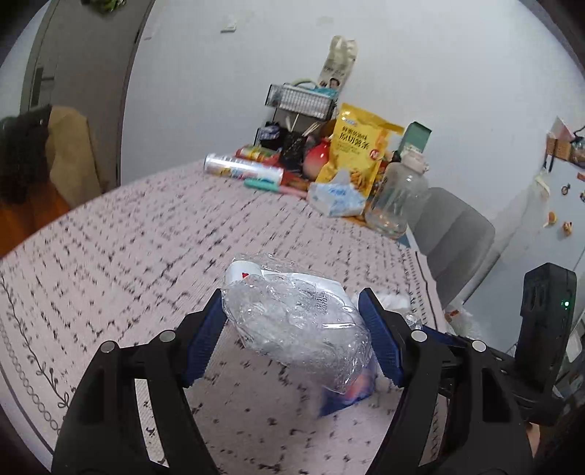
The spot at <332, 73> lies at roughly 716 millimetres from the camera.
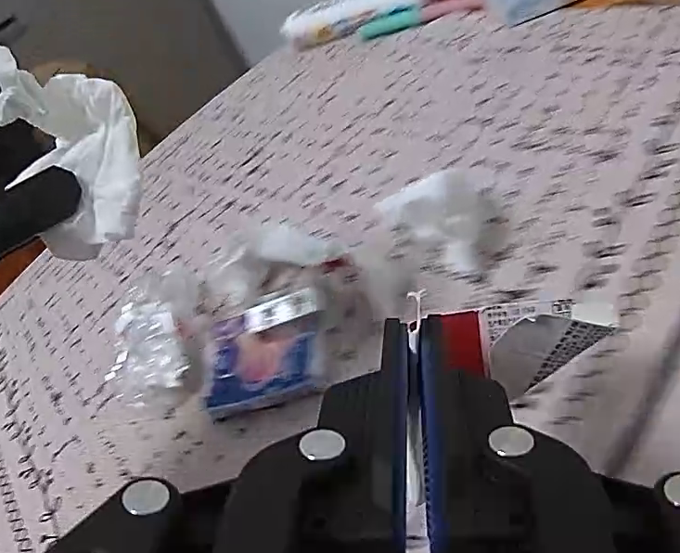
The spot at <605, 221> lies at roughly 273 millimetres from the camera.
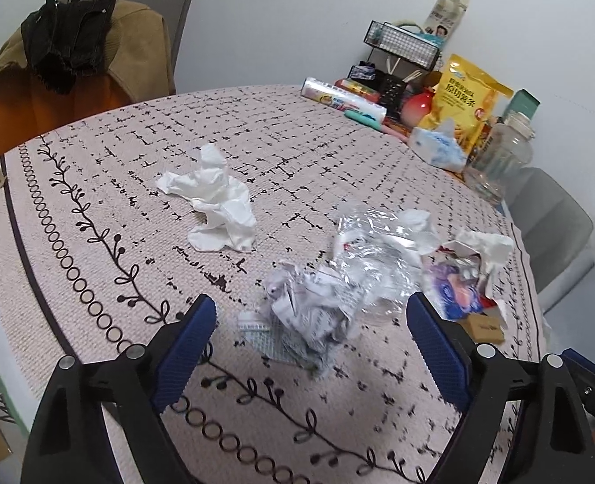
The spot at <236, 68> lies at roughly 1194 millimetres from the camera.
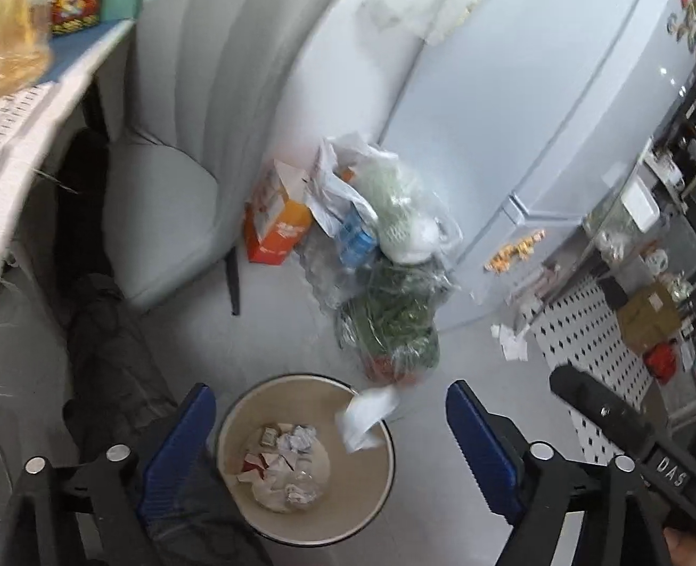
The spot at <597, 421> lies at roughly 127 millimetres from the camera.
